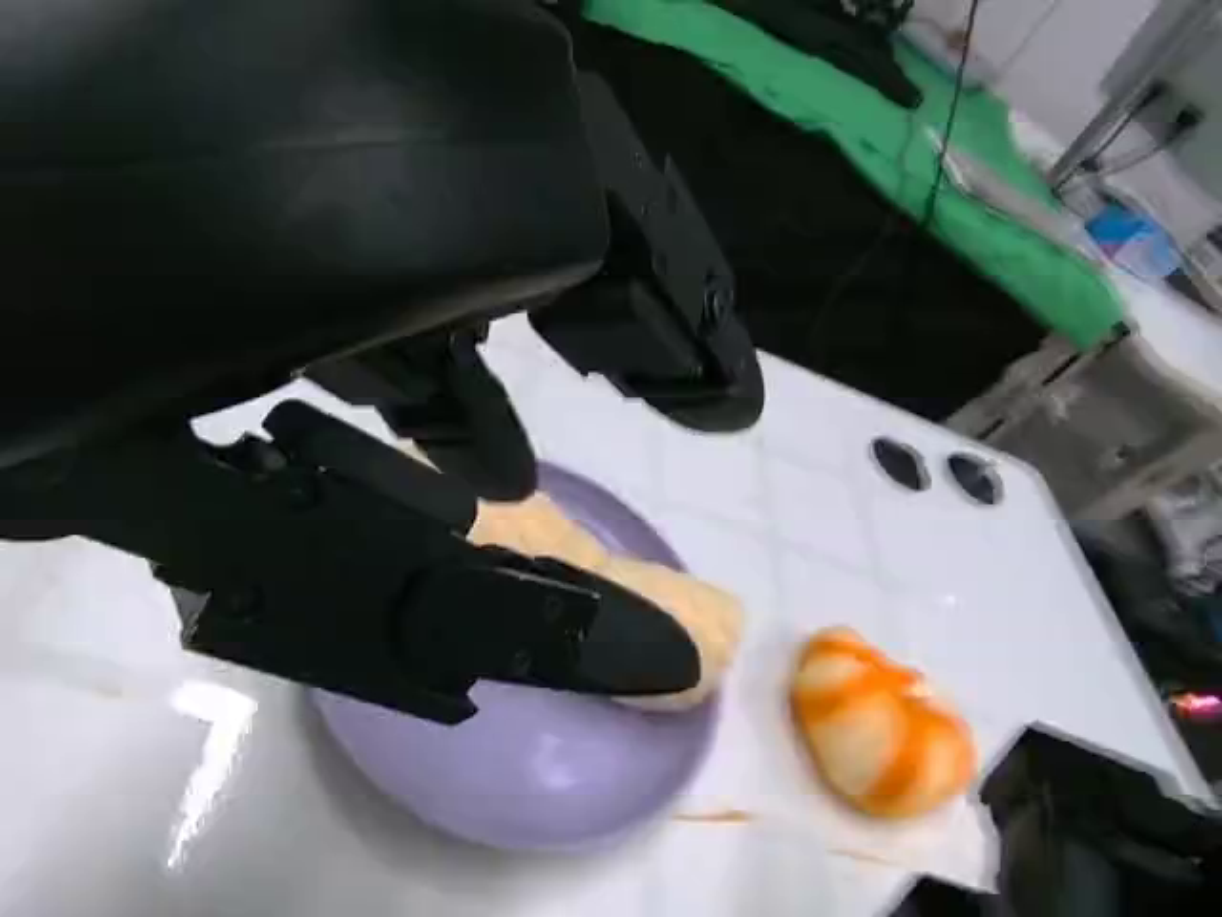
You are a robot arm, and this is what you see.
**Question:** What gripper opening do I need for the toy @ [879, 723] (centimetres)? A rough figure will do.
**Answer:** 10

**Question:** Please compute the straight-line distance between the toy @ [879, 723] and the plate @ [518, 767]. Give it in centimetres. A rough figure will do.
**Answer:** 18

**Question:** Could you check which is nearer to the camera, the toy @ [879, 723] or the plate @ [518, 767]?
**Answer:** plate

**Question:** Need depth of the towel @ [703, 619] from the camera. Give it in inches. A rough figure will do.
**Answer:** 14

